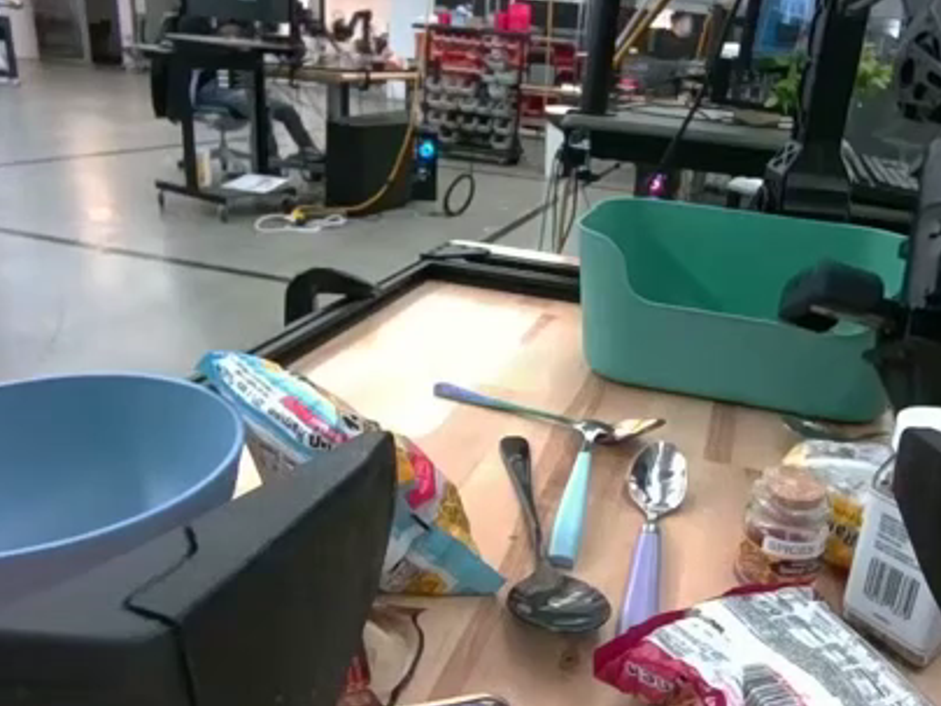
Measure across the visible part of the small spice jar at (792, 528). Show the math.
Physical size: about 3.8 cm
Opposite edges: (746, 520), (826, 535)
Size in the image = sqrt((826 - 746)^2 + (535 - 520)^2) = 81 px
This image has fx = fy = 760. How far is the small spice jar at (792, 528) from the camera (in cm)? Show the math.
Depth = focal length * physical size / size in the image = 760 * 3.8 / 81 = 35.7 cm
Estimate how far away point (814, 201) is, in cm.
70.4
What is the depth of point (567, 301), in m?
0.79
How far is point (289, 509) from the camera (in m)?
0.08
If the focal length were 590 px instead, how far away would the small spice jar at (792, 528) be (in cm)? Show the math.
Depth = focal length * physical size / size in the image = 590 * 3.8 / 81 = 27.7 cm
